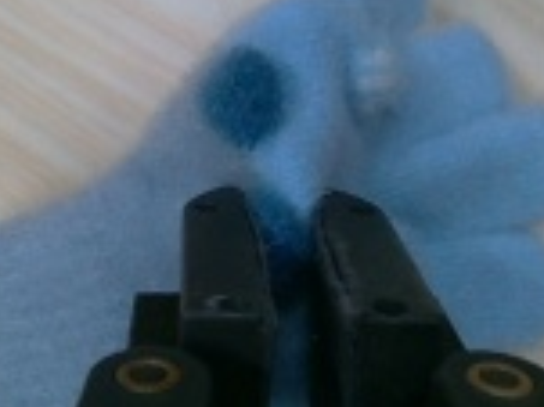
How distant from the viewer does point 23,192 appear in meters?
0.14

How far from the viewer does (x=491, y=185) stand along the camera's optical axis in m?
0.12

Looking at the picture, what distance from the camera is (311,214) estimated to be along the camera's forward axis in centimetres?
8.7

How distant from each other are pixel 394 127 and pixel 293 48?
0.02 meters

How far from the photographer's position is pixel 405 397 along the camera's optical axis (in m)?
0.07

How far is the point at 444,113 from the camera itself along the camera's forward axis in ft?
0.38

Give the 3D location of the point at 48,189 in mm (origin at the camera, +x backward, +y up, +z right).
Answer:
(-145, 3, -42)

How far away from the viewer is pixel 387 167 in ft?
0.36

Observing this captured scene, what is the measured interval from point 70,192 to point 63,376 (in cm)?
4.8

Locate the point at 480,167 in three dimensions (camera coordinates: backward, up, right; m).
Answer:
(-0.120, 0.005, 0.031)

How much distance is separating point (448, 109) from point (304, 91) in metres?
0.04

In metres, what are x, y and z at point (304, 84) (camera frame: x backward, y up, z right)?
(-0.088, 0.013, 0.003)

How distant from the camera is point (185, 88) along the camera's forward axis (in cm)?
15.0

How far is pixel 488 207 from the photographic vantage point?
130mm

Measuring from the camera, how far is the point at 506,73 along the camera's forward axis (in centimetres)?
15.4
